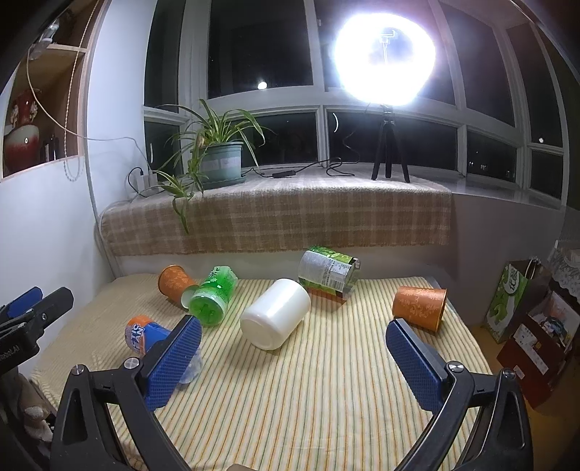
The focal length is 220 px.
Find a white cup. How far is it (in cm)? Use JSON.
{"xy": [270, 319], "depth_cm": 27.9}
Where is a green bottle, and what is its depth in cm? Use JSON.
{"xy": [208, 304], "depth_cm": 33.3}
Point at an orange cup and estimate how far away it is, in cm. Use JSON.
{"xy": [421, 306], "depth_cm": 28.7}
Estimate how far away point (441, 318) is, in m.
0.310
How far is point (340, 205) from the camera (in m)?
0.426
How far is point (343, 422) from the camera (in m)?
0.189
